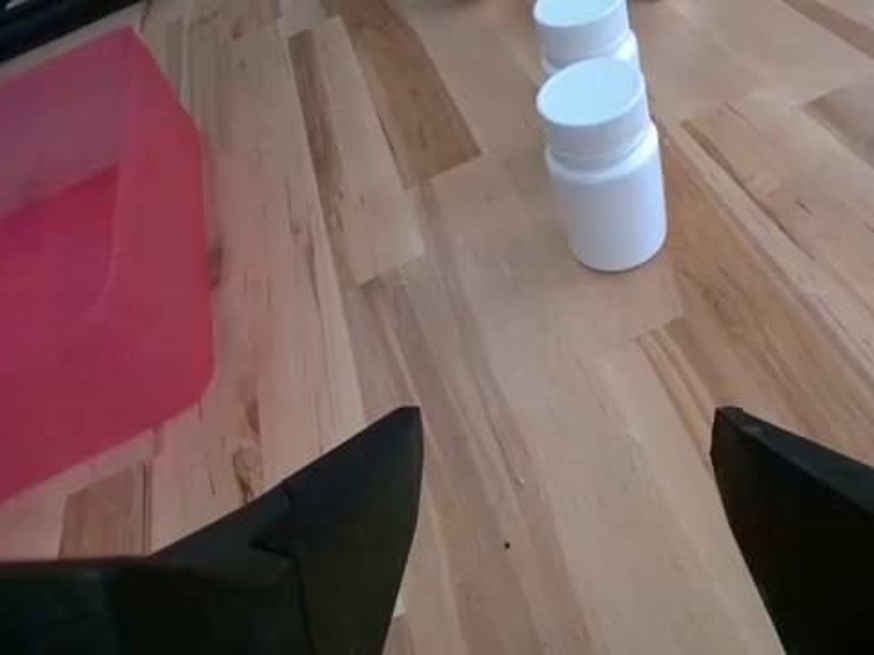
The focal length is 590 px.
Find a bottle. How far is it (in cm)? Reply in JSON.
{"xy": [601, 133], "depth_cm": 17.8}
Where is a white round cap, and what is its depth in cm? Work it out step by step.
Position in the image: (592, 99)
Edge pixels: (542, 121), (645, 95)
Size in pixels = sqrt((645 - 542)**2 + (121 - 95)**2) = 106 px
True size ~ 3.2 cm
Depth = focal length * true size / size in pixels = 590 * 3.2 / 106 = 17.8 cm
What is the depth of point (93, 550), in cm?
21.9
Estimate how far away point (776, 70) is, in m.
0.27
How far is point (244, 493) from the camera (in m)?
0.22
